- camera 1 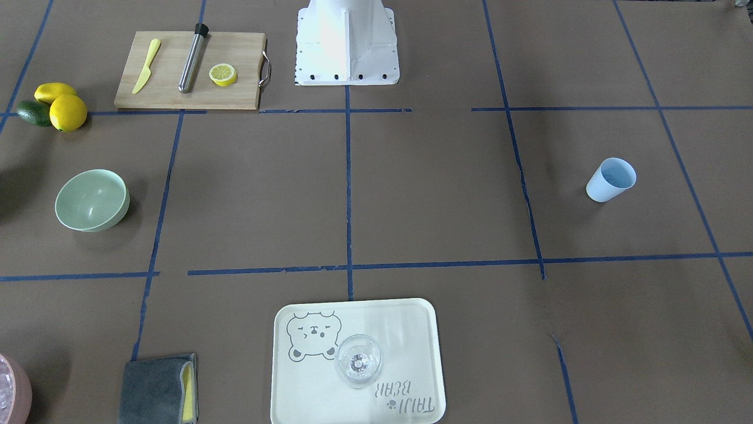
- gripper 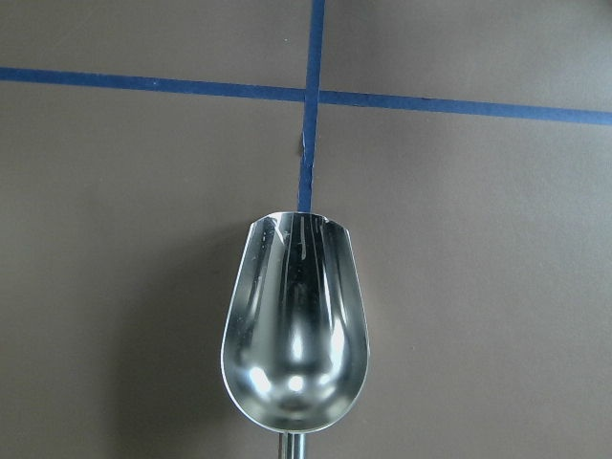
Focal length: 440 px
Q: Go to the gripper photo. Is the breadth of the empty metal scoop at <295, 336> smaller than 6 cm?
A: Nope
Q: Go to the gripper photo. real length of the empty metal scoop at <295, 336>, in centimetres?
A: Roughly 15.1 cm
